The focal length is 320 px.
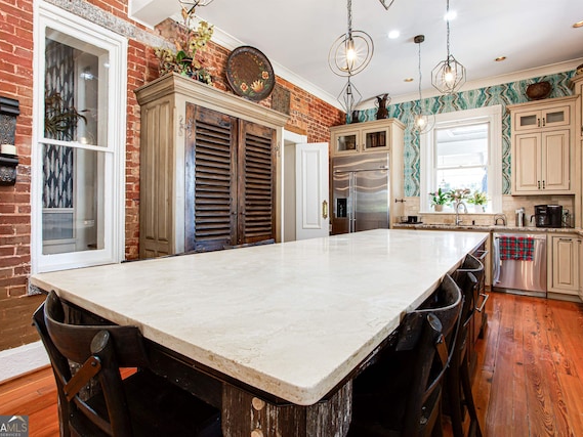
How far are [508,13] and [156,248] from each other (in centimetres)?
398

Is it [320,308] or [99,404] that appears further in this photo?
[99,404]

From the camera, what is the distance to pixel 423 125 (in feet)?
12.4

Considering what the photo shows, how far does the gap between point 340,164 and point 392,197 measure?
40.5 inches

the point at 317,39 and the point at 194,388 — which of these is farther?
the point at 317,39

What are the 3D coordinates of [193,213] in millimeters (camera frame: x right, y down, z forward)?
(-832, -43, 2739)

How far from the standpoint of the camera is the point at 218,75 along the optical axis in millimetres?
3581

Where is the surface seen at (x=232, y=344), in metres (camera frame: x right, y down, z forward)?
(-0.10, 0.21, 0.54)

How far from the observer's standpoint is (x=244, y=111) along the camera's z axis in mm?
3218

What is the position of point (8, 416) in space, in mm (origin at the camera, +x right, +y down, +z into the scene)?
(-1525, 1067, 1745)

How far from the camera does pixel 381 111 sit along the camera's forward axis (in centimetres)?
540

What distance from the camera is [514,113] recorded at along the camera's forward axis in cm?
440

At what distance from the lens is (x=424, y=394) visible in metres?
0.76

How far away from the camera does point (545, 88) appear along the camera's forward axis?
170 inches

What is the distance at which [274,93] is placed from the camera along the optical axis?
4.34m

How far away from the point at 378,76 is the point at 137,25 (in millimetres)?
3244

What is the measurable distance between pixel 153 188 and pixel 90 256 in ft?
2.37

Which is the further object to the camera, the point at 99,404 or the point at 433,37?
the point at 433,37

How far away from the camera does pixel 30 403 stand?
188 centimetres

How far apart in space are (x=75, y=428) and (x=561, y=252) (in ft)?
16.1

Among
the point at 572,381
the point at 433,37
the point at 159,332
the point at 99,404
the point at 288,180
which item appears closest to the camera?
the point at 159,332

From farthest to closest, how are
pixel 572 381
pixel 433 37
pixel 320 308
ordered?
1. pixel 433 37
2. pixel 572 381
3. pixel 320 308

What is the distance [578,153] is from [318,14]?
355 cm
